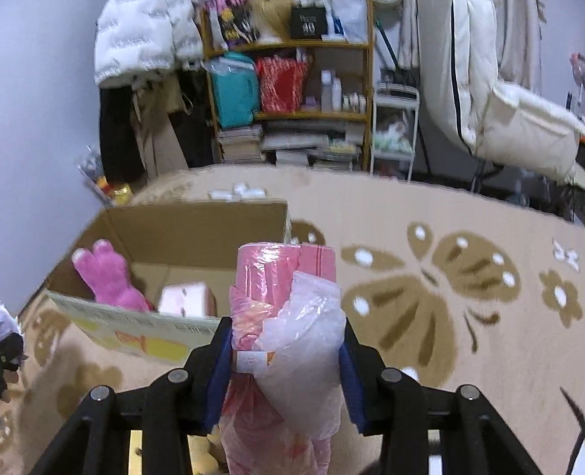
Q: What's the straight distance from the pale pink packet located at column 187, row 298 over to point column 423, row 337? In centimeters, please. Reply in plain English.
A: Straight-line distance, the pale pink packet located at column 187, row 298 to point column 423, row 337: 26.0 centimeters.
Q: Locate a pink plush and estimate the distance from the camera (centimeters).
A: column 110, row 278, 24.5 centimeters
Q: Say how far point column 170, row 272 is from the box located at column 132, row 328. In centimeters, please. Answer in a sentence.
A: The actual distance between point column 170, row 272 and the box located at column 132, row 328 is close to 15.5 centimeters.
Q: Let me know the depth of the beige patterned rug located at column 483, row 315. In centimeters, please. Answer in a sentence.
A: From the viewpoint of this photo, the beige patterned rug located at column 483, row 315 is 27.5 centimeters away.
